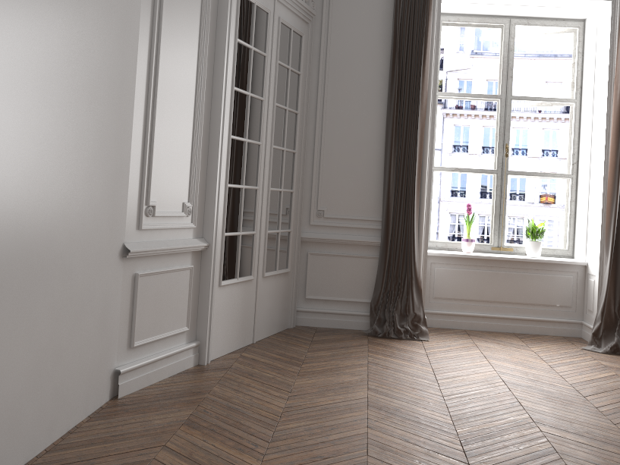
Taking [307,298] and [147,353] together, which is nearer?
[147,353]

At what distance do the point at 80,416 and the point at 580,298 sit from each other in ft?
14.9

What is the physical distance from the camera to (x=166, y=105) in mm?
3903

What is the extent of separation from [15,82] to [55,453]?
1.52 metres

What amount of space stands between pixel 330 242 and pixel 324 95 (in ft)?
4.25

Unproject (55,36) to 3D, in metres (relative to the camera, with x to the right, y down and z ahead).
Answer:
(-1.02, -0.79, 2.68)

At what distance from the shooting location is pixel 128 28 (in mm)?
3440

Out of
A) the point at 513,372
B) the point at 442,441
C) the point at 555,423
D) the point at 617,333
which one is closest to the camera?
the point at 442,441

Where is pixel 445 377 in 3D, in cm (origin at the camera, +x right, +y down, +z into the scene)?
(89, 94, 444)

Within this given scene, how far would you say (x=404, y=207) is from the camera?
227 inches

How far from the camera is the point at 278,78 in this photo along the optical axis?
17.1ft

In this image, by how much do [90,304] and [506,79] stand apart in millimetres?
4662

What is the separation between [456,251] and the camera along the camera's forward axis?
6.48 m

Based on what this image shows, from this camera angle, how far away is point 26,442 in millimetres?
2764

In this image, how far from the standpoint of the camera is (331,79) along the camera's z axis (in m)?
5.87

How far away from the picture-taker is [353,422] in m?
3.45

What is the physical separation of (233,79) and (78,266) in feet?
6.31

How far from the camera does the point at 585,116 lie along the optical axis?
6.19m

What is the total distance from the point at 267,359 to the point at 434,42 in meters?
3.07

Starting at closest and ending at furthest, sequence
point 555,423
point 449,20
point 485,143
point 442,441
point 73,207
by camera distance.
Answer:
point 73,207
point 442,441
point 555,423
point 449,20
point 485,143

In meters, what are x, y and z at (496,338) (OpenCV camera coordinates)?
(1.62, 0.92, 5.85)

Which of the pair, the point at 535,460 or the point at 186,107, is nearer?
the point at 535,460

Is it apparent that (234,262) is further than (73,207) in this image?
Yes
